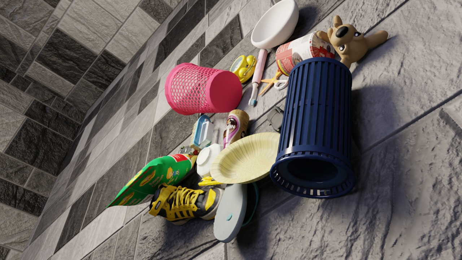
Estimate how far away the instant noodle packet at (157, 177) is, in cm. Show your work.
Edge pixels: (107, 207), (191, 155)
Real size parallel to the image plane ≈ 28.9 cm
Size in the image = √((191 − 107)² + (207 − 155)²) = 99 px
Focal length ≈ 330 px
Depth = focal length × real size / size in the image = 330 × 28.9 / 99 = 96.3 cm
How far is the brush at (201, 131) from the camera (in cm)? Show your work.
Edge pixels: (206, 115), (198, 151)
Real size parallel to the image plane ≈ 11.7 cm
Size in the image = √((206 − 198)² + (151 − 115)²) = 37 px
Depth = focal length × real size / size in the image = 330 × 11.7 / 37 = 104.4 cm
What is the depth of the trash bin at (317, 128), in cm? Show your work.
Edge pixels: (315, 57), (315, 198)
Real size parallel to the image plane ≈ 26.6 cm
Size in the image = 198 − 57 = 141 px
Depth = focal length × real size / size in the image = 330 × 26.6 / 141 = 62.3 cm
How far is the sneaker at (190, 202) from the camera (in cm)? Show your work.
Edge pixels: (150, 203), (217, 207)
Real size parallel to the image plane ≈ 17.4 cm
Size in the image = √((217 − 150)² + (207 − 203)²) = 67 px
Depth = focal length × real size / size in the image = 330 × 17.4 / 67 = 85.7 cm
